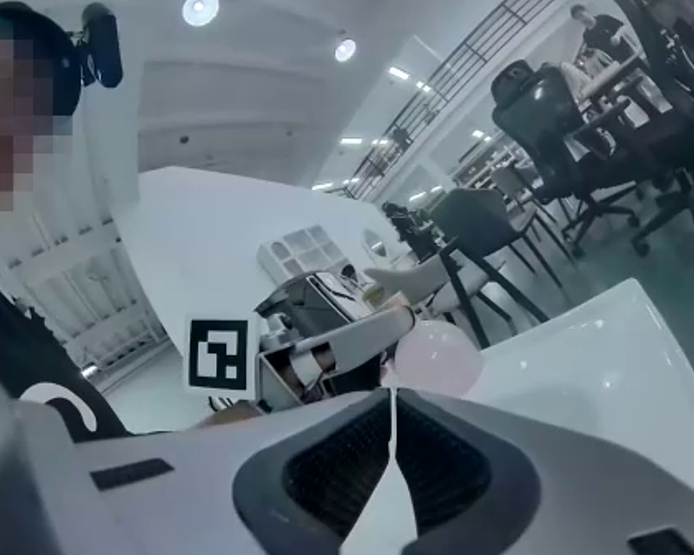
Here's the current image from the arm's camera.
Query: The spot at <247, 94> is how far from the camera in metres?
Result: About 4.77 m
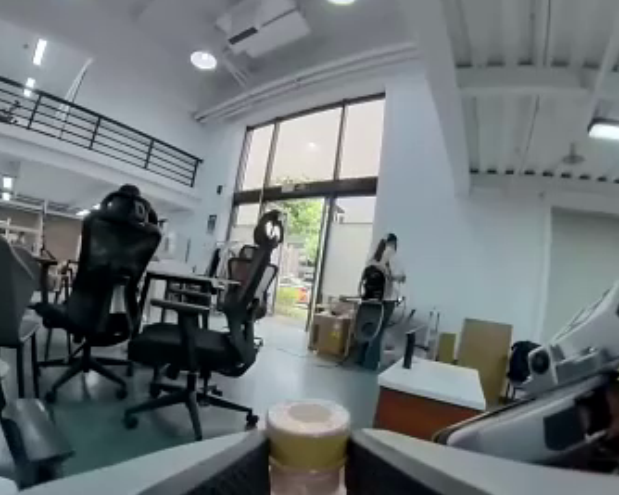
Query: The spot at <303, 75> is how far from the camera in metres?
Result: About 5.08 m
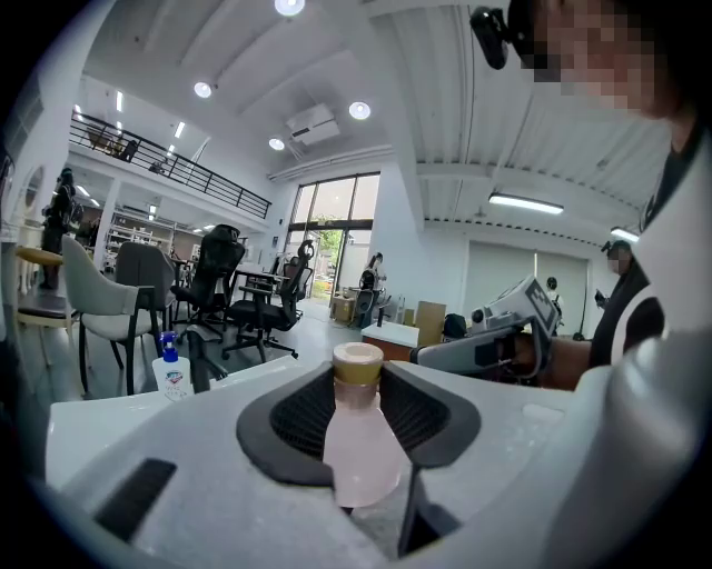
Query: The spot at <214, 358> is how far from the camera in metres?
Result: About 1.09 m
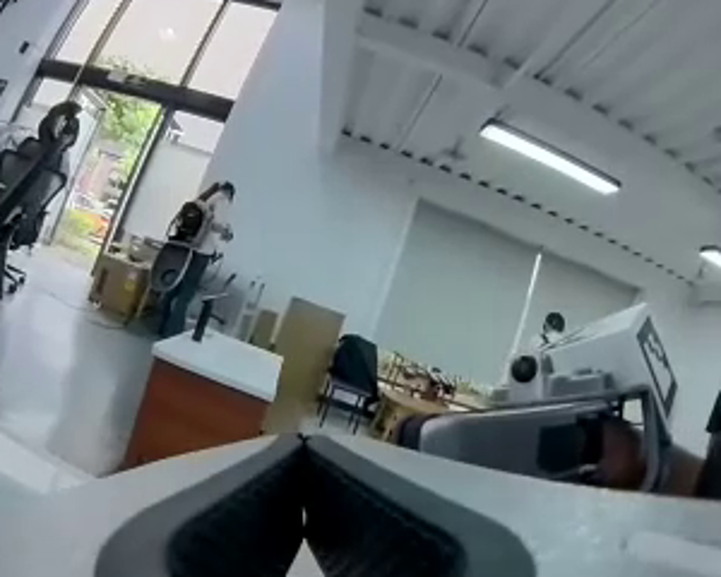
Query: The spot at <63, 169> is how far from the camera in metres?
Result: About 2.21 m
